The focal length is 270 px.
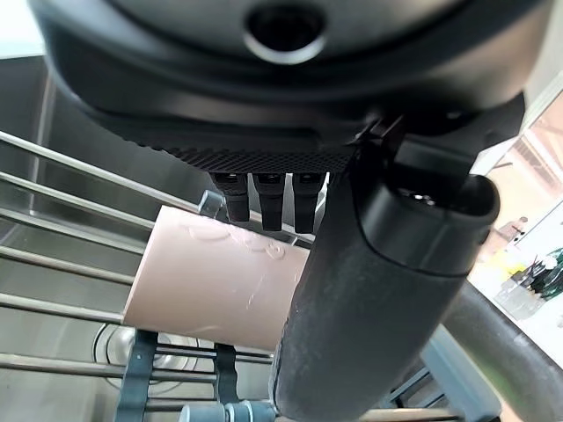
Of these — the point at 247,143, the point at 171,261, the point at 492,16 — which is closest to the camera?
the point at 492,16

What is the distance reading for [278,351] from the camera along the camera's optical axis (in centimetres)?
9.5

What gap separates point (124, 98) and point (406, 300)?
0.069m

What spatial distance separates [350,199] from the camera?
60 mm

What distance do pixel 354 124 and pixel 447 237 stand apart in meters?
0.029

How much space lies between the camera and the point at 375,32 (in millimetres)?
41

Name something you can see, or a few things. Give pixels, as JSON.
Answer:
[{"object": "cup", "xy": [220, 282]}]

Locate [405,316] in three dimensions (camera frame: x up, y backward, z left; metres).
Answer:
(-0.021, -0.059, -0.025)

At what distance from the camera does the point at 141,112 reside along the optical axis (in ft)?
0.173

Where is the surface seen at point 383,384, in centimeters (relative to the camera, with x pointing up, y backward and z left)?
(-4.4, -7.2, -2.4)

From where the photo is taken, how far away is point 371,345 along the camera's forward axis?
0.212 ft

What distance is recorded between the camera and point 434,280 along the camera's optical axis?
5.5 cm

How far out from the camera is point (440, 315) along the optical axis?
0.060 meters

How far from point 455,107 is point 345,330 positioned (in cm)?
5.4

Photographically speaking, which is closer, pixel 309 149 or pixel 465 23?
pixel 465 23

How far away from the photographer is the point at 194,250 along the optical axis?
13.9 centimetres

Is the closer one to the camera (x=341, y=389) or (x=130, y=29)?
(x=130, y=29)

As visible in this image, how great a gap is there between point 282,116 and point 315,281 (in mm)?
42
